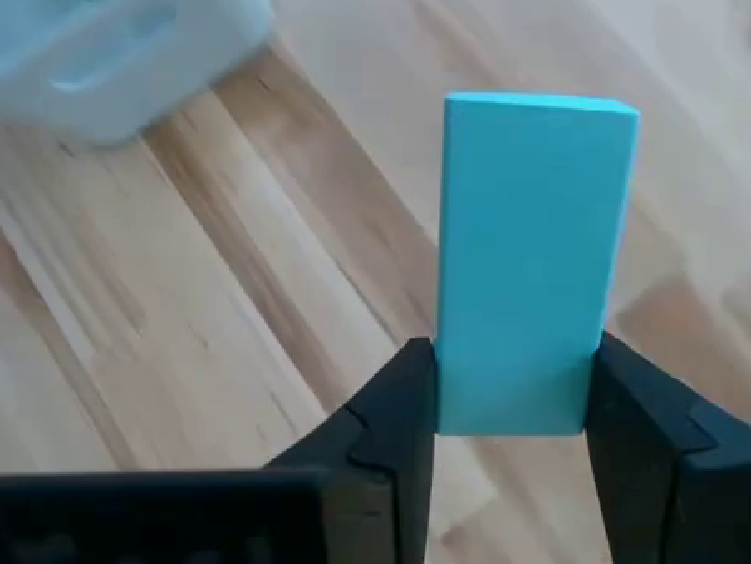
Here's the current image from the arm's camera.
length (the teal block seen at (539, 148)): 6 cm
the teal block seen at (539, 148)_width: 3 cm
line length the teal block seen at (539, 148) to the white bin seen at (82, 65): 23 cm
